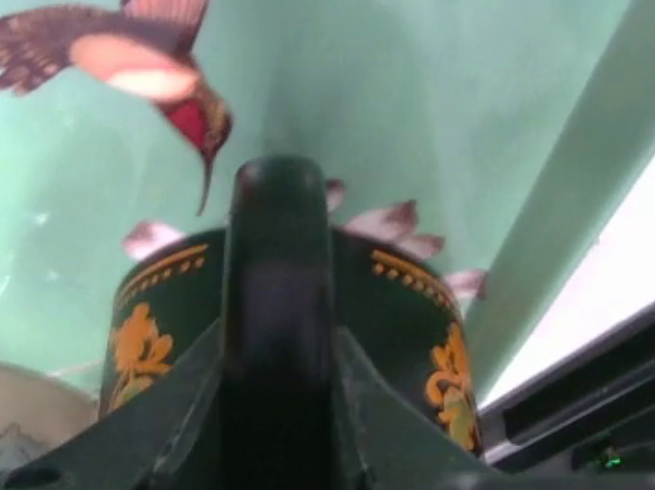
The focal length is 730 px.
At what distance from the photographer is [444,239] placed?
0.19 meters

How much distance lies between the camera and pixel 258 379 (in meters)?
0.10

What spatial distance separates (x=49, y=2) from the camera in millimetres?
130

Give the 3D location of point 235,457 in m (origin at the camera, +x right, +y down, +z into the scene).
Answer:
(-0.013, 0.031, 0.106)

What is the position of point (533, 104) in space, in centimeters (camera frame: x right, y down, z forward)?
(4.2, -2.9, 15.1)

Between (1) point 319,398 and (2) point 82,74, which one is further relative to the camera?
(2) point 82,74

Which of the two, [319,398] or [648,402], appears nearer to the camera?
[319,398]

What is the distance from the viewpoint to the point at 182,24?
0.13m

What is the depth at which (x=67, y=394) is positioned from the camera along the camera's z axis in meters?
0.25

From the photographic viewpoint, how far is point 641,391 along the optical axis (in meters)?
0.26

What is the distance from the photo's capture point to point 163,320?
6.28 inches

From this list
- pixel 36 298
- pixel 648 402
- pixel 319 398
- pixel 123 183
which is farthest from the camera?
pixel 648 402

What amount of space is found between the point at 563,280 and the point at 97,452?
0.13 m

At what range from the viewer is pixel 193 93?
0.15 metres

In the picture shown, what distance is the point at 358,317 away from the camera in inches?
6.41

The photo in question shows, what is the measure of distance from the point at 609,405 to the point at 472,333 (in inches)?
3.55

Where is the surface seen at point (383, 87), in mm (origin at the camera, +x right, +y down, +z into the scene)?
(11, -32, 147)

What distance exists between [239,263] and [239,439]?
0.086 ft

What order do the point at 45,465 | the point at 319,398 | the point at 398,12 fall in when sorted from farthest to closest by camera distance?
the point at 398,12, the point at 319,398, the point at 45,465

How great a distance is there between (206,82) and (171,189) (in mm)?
34

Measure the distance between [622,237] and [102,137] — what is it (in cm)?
13.2

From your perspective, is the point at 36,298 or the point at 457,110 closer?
the point at 457,110

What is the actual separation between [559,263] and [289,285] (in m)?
0.09
